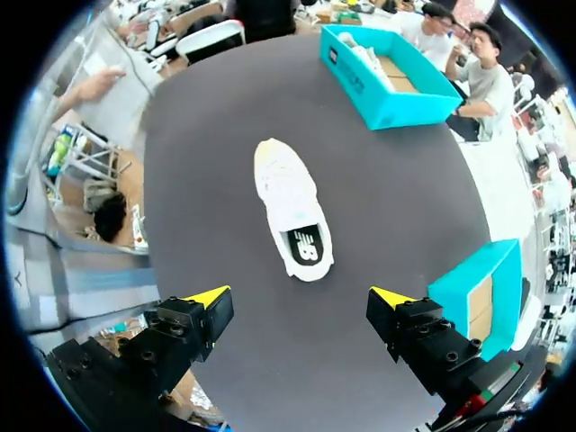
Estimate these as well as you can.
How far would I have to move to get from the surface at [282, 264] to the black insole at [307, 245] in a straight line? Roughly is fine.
Roughly 7 cm
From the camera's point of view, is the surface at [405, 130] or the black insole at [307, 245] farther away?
The surface at [405, 130]
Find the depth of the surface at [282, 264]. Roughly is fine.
Roughly 38 cm
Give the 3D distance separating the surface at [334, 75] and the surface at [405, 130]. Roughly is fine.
Roughly 27 cm
